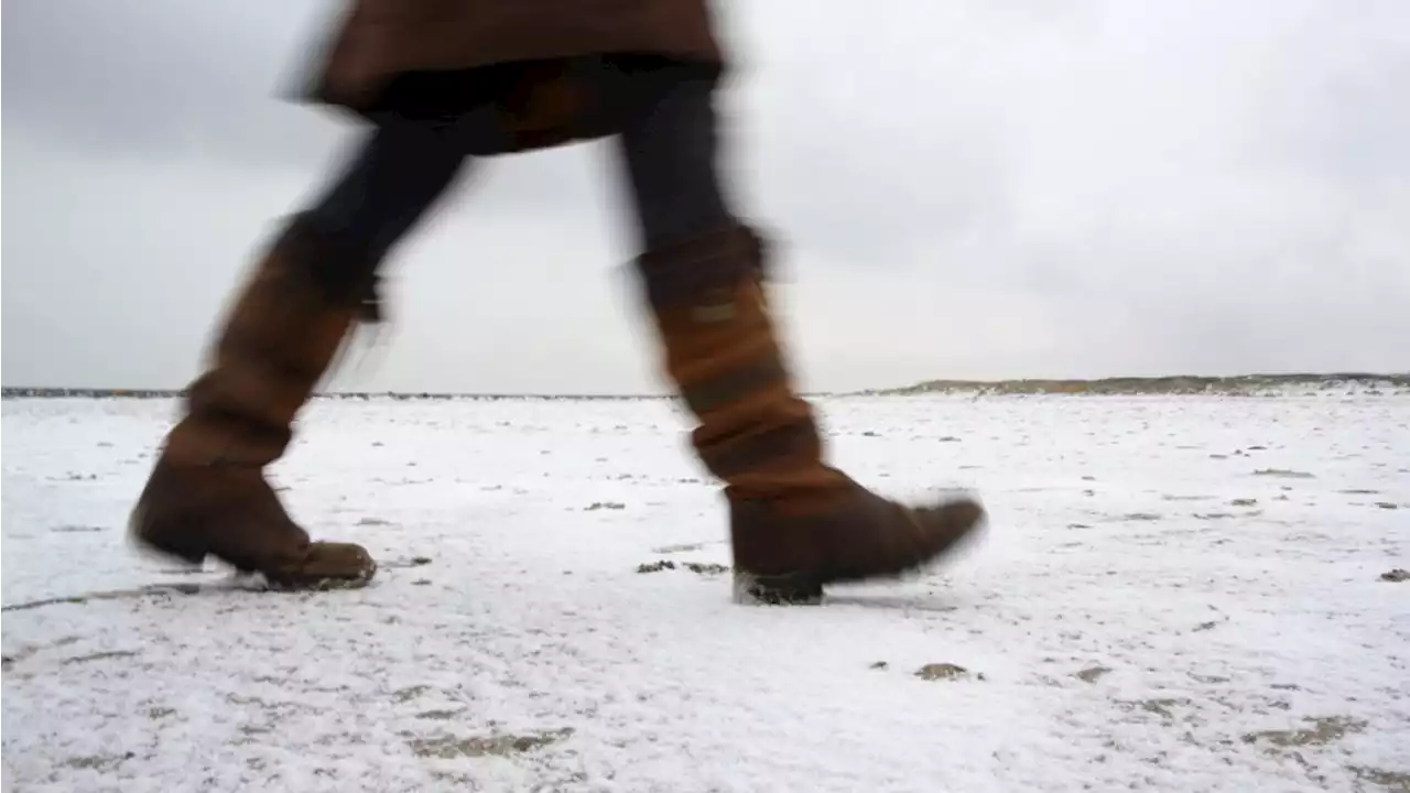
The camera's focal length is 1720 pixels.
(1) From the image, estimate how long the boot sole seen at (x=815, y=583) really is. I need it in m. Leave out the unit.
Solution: 0.3
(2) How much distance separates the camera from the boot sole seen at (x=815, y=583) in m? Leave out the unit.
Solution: 1.9
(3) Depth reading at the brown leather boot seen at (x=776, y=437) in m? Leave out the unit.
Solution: 1.9
